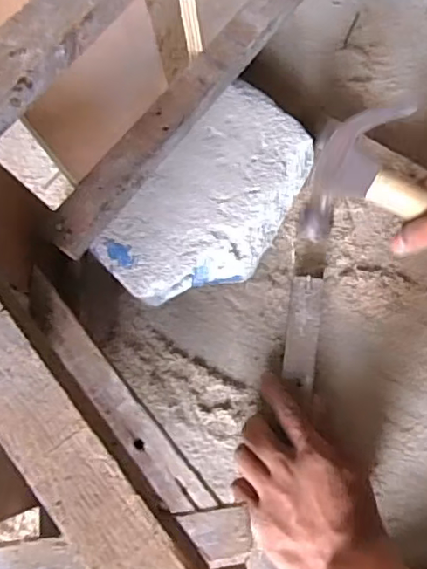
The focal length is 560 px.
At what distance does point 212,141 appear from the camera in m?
0.472

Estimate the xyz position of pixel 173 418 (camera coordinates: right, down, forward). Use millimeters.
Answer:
(-31, 109, 498)

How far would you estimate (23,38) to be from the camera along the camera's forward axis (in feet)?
0.911

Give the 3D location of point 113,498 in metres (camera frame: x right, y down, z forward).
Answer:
(-0.036, 0.080, 0.233)

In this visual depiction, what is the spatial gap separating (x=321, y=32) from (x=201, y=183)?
241 millimetres

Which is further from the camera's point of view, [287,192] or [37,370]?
[287,192]

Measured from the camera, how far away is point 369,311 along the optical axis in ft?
1.644

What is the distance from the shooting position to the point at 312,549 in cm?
42.3

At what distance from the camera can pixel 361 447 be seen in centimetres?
48.1

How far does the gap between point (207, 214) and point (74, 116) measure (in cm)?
12.9

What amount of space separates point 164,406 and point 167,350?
0.046 meters

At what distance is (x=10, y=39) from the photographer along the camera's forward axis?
10.94 inches

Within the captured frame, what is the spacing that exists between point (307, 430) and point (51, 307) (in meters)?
0.213

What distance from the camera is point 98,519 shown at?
232 millimetres

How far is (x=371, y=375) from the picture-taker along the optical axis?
492 millimetres

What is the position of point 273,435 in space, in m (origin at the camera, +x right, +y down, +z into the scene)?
(0.049, 0.113, 0.446)

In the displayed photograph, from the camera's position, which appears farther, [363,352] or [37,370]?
[363,352]

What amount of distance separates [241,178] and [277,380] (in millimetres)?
171

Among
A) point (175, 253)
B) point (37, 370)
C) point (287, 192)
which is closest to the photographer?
point (37, 370)

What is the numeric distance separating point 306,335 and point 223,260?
0.320 ft

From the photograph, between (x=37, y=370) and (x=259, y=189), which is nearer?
(x=37, y=370)

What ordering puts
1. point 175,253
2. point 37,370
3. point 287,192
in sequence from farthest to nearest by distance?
point 287,192 > point 175,253 > point 37,370

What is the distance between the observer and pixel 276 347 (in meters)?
0.504
